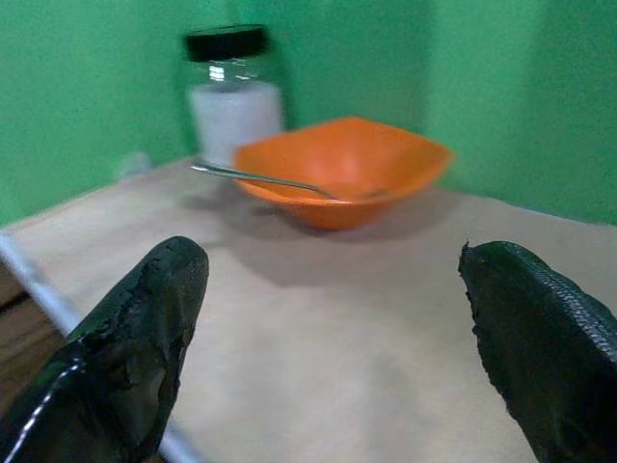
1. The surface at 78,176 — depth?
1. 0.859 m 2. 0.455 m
2.
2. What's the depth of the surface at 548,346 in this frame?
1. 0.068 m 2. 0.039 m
1.
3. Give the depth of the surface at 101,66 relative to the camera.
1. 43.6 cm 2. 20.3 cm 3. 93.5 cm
1.
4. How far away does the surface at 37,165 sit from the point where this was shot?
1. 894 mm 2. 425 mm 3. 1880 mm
2.
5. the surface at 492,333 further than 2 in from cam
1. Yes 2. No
1.
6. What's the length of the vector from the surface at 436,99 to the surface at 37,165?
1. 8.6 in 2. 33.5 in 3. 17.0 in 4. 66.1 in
3.
